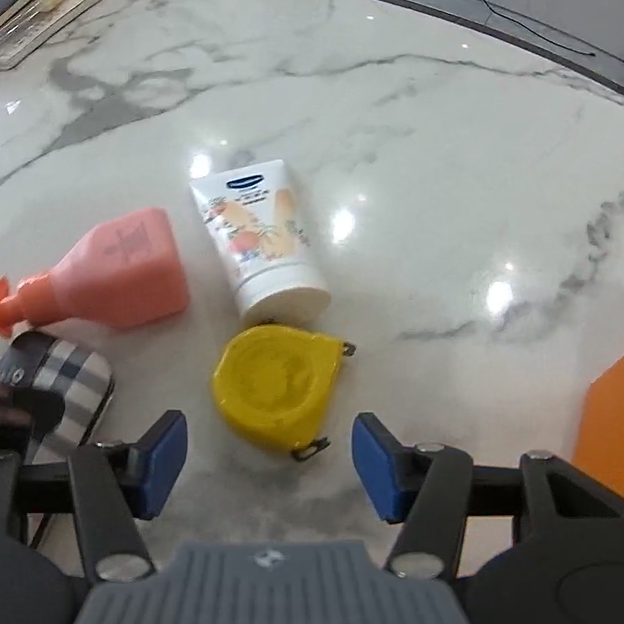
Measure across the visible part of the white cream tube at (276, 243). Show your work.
Actual size: about 4.3 cm
Edge pixels: (224, 262), (306, 233)
Size in pixels = sqrt((306 - 224)^2 + (262 - 233)^2) = 87 px
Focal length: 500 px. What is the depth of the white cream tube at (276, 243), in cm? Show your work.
Depth = focal length * actual size / size in pixels = 500 * 4.3 / 87 = 24.7 cm
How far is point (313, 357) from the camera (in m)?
0.214
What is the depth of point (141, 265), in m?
0.219
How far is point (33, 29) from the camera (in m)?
0.427
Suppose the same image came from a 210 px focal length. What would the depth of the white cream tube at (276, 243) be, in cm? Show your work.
Depth = focal length * actual size / size in pixels = 210 * 4.3 / 87 = 10.4 cm
